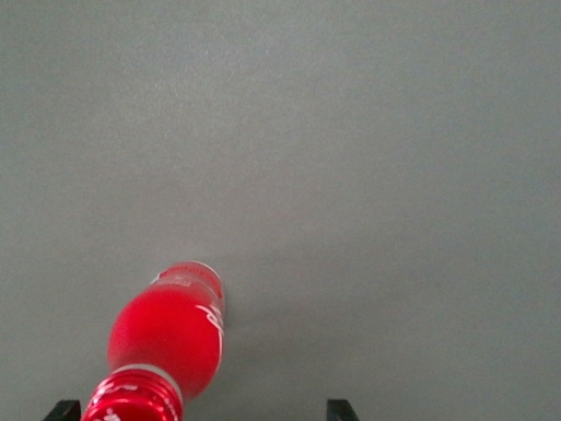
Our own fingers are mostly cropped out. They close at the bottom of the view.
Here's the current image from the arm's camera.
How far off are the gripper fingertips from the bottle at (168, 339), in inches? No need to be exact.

It measures 1 inch.

